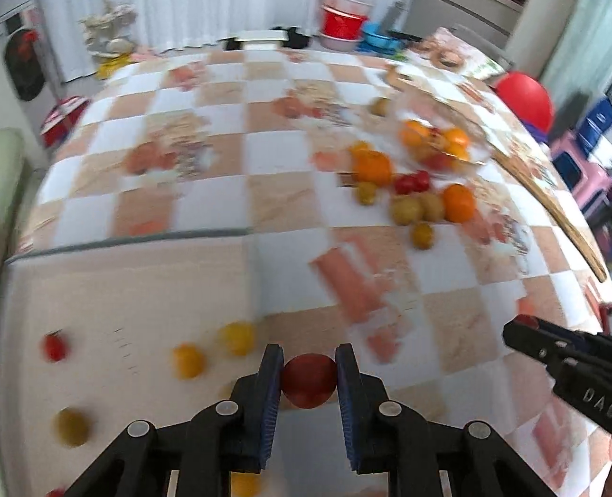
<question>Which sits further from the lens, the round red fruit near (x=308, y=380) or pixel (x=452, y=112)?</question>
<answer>pixel (x=452, y=112)</answer>
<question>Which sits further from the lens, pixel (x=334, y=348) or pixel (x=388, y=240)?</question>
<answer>pixel (x=388, y=240)</answer>
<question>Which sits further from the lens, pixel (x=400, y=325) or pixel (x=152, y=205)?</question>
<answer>pixel (x=152, y=205)</answer>
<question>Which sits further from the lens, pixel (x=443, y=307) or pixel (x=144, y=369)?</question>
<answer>pixel (x=443, y=307)</answer>
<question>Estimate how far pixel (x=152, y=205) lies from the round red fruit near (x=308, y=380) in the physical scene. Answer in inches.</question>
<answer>8.3</answer>
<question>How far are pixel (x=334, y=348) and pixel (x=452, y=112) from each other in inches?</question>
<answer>12.4</answer>
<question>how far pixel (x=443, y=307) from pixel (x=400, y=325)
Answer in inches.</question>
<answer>1.7</answer>
